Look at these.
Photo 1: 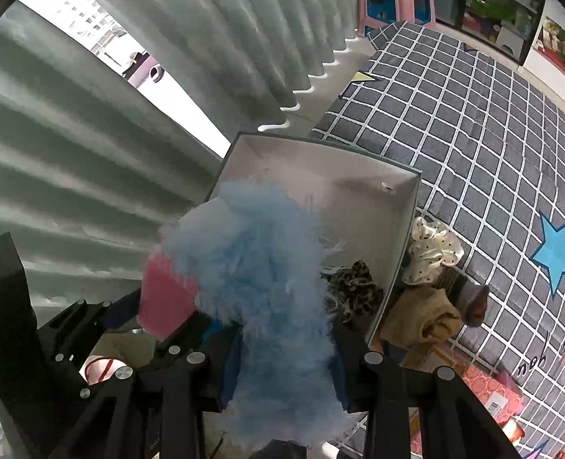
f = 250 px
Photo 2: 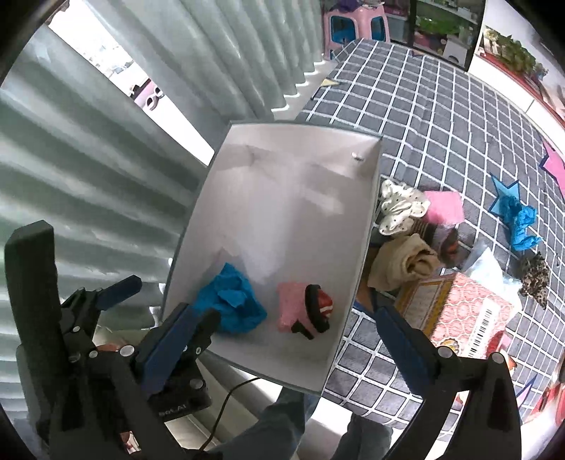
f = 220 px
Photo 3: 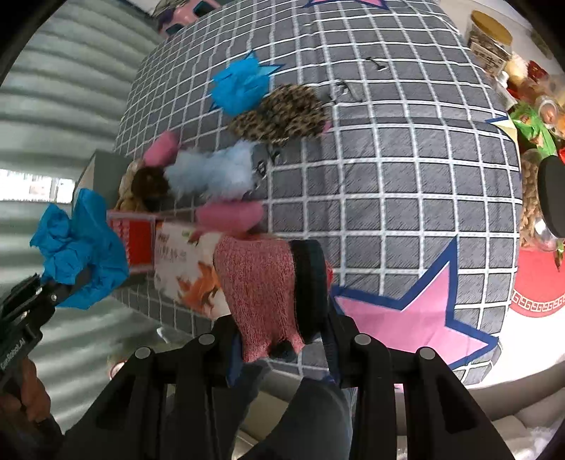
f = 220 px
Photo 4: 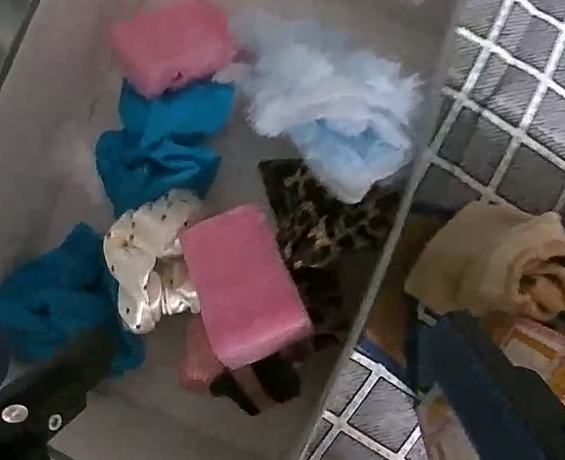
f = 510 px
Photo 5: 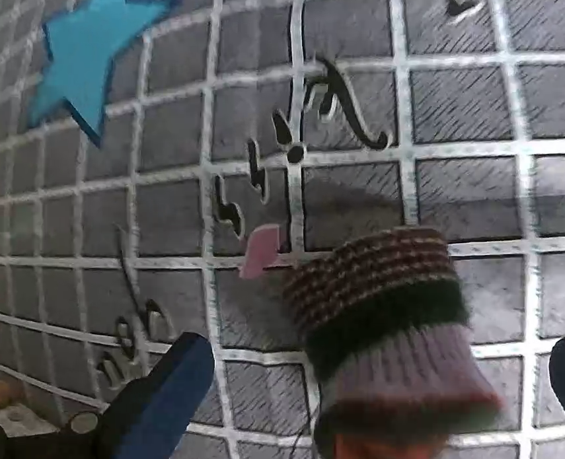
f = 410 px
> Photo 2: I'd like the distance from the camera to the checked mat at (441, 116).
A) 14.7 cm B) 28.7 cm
B)
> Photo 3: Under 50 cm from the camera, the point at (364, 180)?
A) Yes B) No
A)
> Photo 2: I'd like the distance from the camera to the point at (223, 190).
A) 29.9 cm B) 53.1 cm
A)
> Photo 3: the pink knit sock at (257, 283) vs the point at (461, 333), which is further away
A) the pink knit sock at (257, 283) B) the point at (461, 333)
B)
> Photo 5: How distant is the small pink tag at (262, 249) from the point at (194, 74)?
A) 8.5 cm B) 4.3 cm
A)
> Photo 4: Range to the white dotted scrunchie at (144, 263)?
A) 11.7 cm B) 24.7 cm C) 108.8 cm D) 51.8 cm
B)
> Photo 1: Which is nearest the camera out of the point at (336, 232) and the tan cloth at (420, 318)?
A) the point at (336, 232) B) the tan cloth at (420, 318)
B)
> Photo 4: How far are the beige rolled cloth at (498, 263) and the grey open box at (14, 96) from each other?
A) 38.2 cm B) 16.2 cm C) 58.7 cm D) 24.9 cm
D)
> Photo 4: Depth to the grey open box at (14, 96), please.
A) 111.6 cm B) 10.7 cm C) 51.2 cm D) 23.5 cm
D)
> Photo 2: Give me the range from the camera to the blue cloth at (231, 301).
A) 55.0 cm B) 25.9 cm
B)
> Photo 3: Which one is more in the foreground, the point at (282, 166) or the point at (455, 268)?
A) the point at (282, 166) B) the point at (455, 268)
B)
